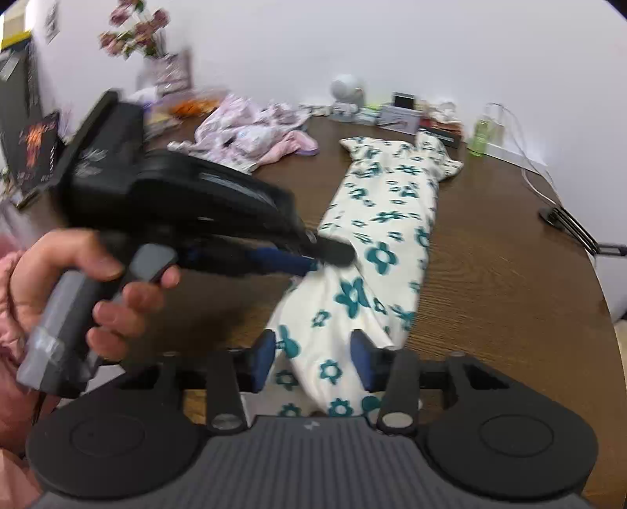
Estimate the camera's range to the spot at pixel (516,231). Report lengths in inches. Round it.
14 in
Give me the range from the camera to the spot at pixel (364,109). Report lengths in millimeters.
676 mm
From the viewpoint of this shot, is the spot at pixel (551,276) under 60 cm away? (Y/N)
Y
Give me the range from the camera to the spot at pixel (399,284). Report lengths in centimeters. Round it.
24 cm
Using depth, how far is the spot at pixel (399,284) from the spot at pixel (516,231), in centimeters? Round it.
25 cm
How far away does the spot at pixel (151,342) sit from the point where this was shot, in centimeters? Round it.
22 cm
